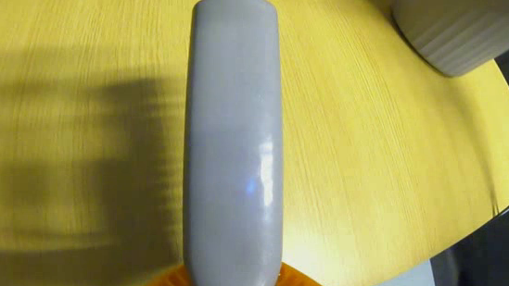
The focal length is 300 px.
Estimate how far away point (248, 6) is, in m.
0.105
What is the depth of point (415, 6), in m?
0.305
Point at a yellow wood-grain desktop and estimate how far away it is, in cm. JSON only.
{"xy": [31, 68], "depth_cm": 19.1}
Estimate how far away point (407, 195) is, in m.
0.243
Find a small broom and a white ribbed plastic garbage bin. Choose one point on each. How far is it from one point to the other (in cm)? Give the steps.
Small broom: at (233, 152), depth: about 9.3 cm
White ribbed plastic garbage bin: at (472, 18), depth: about 23.9 cm
Gap across the image: about 31.8 cm
Depth gap = 23.9 - 9.3 = 14.6 cm
Distance = sqrt(gap across the image^2 + depth gap^2) = sqrt(31.8^2 + 14.6^2) = 35.0 cm
